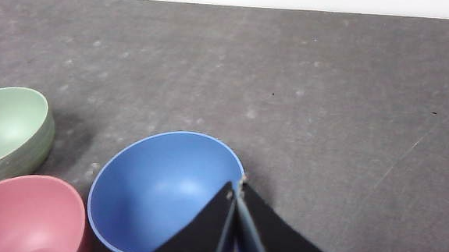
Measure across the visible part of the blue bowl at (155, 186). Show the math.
Real span ≈ 14.6 cm
Edge pixels: (95, 233), (216, 139)
Span in the image = √((216 − 95)² + (233 − 139)²) = 153 px
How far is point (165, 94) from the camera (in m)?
0.556
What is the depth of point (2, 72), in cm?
62.8
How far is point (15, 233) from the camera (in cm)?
38.5
